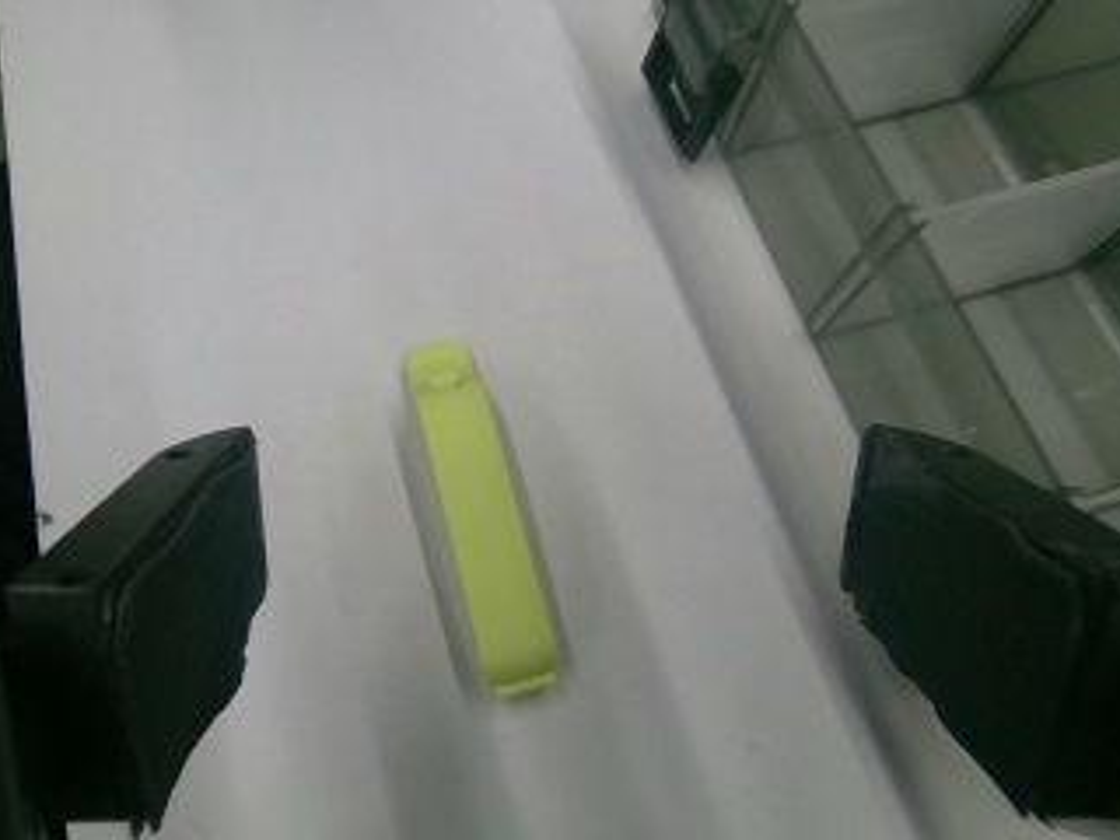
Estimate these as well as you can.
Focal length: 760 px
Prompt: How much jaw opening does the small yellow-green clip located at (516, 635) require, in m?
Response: Close to 0.014 m.

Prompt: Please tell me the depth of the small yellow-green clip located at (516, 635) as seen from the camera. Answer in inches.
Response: Roughly 5.1 in.

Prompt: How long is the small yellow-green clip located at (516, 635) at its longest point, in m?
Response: close to 0.067 m

